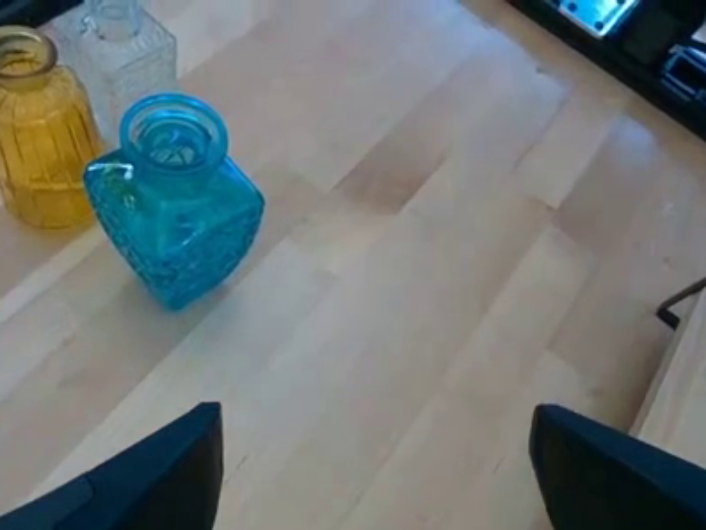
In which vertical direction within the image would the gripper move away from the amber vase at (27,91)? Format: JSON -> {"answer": "down"}
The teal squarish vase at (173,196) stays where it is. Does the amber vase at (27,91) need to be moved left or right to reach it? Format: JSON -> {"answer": "right"}
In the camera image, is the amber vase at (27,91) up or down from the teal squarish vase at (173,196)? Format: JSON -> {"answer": "up"}
